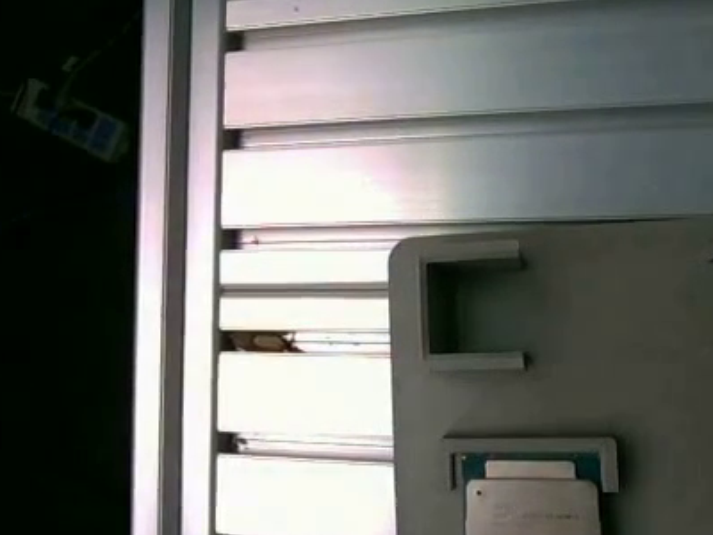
What's the distance from my viewpoint to the spot at <485, 509> (centimetres)? A rough figure will do. Write numbers in words.
Answer:
Twenty-four centimetres.
Estimate the camera's range to the cpu seen at <524, 530>. Answer in centimetres. A rough figure will do. Write numbers in words.
Answer:
Twenty-three centimetres.
If you measured from the camera, would the grey tray seen at <694, 414> or the spot at <412, 170> be closer?
Answer:
The grey tray seen at <694, 414>.
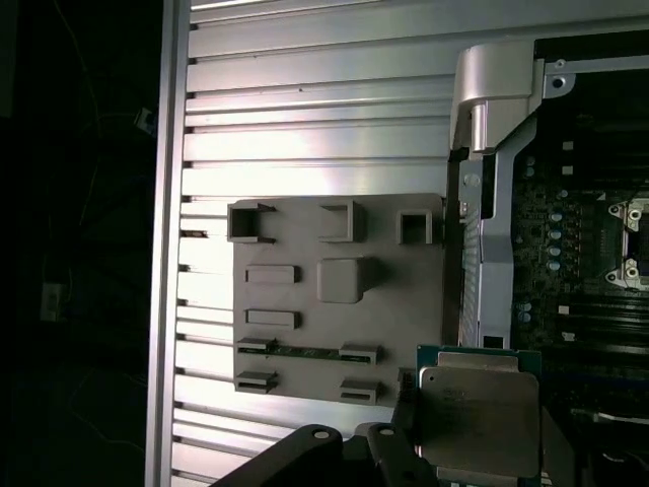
What's the distance from my viewpoint to the spot at <533, 167> (centimetres)? A rough figure will do. Write numbers in words.
Answer:
Twenty-nine centimetres.
Estimate the camera's range to the cpu seen at <477, 424>. Answer in centimetres. A rough figure will do. Write numbers in words.
Answer:
Fifteen centimetres.
If you measured from the camera, would the spot at <401, 223> or the spot at <258, 28> be closer?
Answer:
The spot at <401, 223>.
